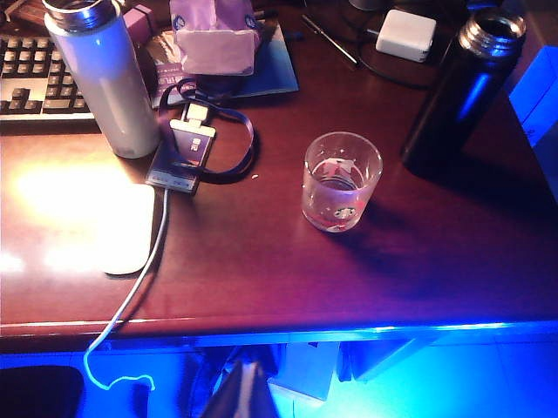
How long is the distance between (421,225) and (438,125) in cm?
11.7

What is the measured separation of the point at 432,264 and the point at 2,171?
52.7 centimetres

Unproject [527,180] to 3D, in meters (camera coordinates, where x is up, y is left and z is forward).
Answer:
(0.038, -0.310, 0.511)

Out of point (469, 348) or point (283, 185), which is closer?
point (283, 185)

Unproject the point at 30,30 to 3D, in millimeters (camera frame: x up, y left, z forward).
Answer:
(275, 390, 603)

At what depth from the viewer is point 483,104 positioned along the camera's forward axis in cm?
39.9

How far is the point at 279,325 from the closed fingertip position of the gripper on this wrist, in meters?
0.328

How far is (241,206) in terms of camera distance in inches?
18.76

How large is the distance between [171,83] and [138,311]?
323 mm

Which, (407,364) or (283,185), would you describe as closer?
(283,185)

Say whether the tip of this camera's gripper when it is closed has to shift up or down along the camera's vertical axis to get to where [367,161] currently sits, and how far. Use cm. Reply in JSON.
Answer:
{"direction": "up", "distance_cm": 9.0}

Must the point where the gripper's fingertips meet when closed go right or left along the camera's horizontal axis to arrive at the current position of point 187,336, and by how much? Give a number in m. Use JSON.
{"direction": "left", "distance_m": 0.094}

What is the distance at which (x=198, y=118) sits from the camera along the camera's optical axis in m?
0.535

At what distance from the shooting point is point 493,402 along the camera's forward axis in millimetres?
1123

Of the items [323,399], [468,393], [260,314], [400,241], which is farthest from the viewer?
[468,393]

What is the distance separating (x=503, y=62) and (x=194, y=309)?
381mm

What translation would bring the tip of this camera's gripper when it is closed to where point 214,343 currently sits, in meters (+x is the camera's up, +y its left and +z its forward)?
(-0.106, 0.069, 0.333)

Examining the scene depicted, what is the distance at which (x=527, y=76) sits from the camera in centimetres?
65.5

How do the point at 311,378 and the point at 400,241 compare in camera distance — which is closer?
the point at 400,241

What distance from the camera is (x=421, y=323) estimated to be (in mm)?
419

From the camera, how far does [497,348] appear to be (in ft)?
3.944

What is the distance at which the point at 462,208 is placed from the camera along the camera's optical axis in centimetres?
48.6

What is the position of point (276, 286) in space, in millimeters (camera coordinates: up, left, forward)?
(-83, 10, 430)

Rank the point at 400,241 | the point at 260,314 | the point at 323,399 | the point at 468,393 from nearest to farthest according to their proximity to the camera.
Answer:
the point at 260,314, the point at 400,241, the point at 323,399, the point at 468,393

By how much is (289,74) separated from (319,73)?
48 millimetres

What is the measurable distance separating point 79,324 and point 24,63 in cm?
37.2

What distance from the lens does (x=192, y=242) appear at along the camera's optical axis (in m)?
0.452
